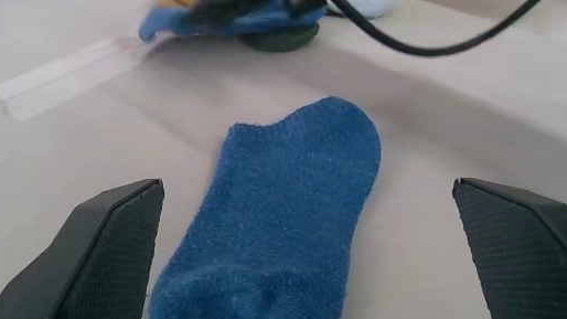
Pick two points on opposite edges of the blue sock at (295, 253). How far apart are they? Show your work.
Actual size: about 7.5 cm
Opposite edges: (200, 208), (347, 278)
Apparent size = sqrt((347 - 200)^2 + (278 - 208)^2) = 163 px
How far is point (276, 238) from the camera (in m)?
0.197
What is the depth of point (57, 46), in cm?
36.8
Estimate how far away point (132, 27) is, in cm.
39.5
